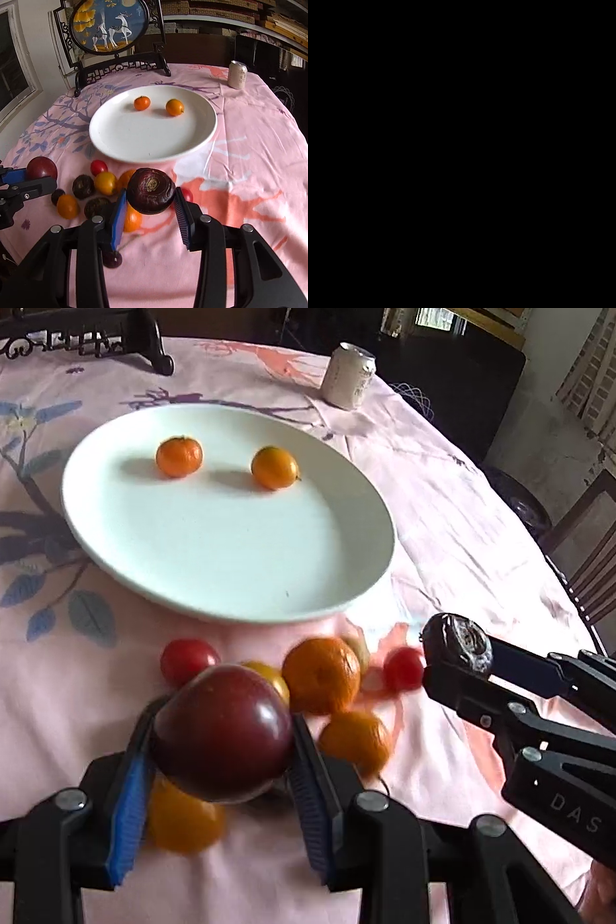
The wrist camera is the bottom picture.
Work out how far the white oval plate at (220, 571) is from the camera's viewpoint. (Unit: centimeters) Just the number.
26.6
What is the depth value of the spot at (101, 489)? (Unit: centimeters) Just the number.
26.5
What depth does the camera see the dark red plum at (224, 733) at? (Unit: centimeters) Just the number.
9.6
